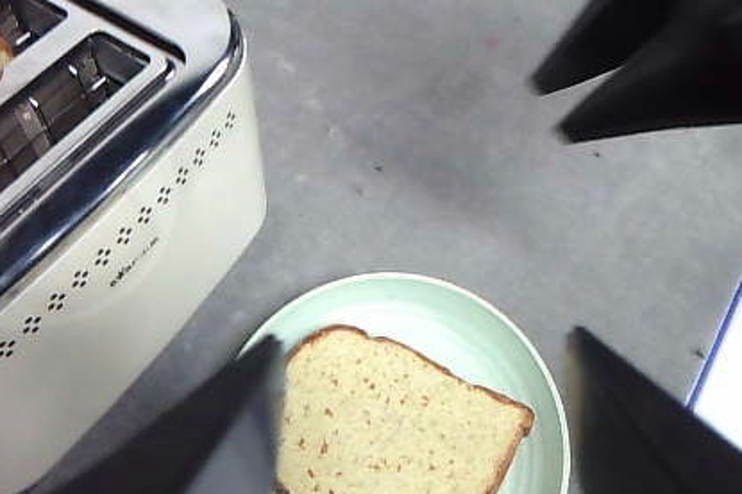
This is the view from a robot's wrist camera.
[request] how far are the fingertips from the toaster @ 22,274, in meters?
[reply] Around 0.26 m to the toaster @ 22,274.
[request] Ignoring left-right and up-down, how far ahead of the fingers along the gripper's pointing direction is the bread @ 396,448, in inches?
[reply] About 10 in.
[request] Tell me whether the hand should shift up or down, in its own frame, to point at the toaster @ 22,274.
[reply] It's down in the gripper's frame.
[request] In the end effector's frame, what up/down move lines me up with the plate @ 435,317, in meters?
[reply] The TCP, moving up or down in the gripper's own frame to center on the plate @ 435,317, needs to go 0.21 m down.
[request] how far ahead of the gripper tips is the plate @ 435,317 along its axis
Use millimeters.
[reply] 352 mm along the approach axis.
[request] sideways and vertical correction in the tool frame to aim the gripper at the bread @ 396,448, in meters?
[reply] Shift 0.02 m to the left and 0.24 m down.
